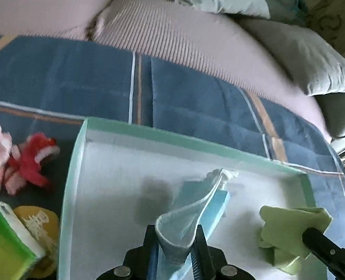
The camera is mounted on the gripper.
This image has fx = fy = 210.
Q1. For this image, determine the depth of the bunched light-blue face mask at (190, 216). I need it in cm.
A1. Approx. 10 cm

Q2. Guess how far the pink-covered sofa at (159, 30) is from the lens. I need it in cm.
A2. Approx. 38 cm

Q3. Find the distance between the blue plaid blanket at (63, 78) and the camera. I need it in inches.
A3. Approx. 8 in

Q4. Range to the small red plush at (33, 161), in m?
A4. Approx. 0.13 m

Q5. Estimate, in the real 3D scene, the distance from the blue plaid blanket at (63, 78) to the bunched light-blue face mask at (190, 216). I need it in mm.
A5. Approx. 195 mm

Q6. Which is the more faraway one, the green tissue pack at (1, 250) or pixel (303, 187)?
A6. Pixel (303, 187)

